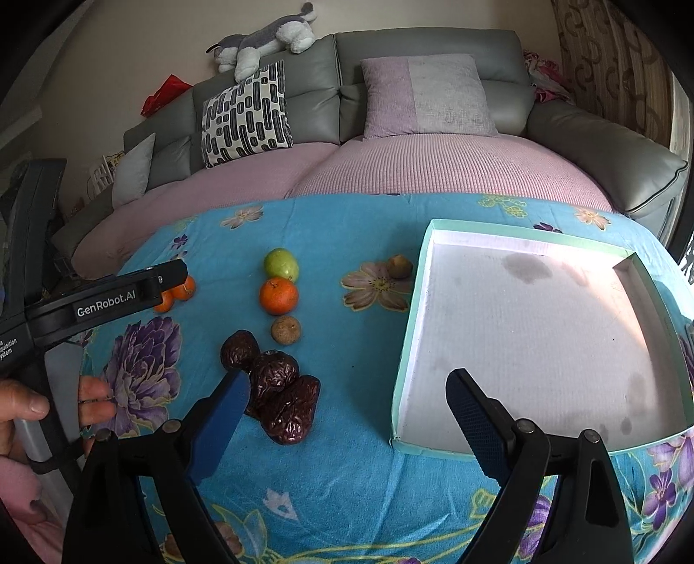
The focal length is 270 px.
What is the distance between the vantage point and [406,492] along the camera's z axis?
0.132 m

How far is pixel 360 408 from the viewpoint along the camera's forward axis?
18.0 cm

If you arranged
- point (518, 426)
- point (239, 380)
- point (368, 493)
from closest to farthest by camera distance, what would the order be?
point (518, 426) < point (239, 380) < point (368, 493)

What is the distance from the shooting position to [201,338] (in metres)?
0.255

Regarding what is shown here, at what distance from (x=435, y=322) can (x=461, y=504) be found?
14.8 cm

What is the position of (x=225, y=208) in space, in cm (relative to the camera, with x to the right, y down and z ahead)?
(-25.2, -18.9, 49.6)

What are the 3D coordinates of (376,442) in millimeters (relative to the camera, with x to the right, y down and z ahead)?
(21, 97, 161)

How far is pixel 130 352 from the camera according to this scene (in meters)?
0.256

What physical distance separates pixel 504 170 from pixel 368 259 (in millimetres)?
371

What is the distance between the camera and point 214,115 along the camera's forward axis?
2.518 ft

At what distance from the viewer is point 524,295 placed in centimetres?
21.5

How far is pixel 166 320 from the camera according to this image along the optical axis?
0.286 metres

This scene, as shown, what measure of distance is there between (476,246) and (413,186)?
0.221 m

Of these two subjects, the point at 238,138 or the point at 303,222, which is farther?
the point at 238,138

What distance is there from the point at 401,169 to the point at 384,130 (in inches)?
12.04

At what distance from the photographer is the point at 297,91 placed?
32.70 inches

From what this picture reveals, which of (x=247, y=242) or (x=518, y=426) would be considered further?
(x=247, y=242)
